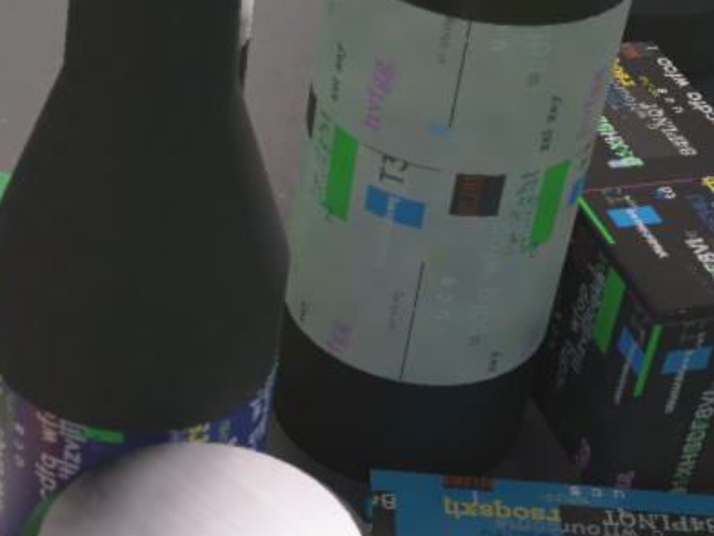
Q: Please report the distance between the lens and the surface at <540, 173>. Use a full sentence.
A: The surface at <540, 173> is at a depth of 17.4 inches.
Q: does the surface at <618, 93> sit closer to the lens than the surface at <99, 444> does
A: No
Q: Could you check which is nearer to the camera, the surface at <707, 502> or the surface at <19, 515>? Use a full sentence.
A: Measured from the camera, the closer of the surface at <707, 502> and the surface at <19, 515> is the surface at <19, 515>.
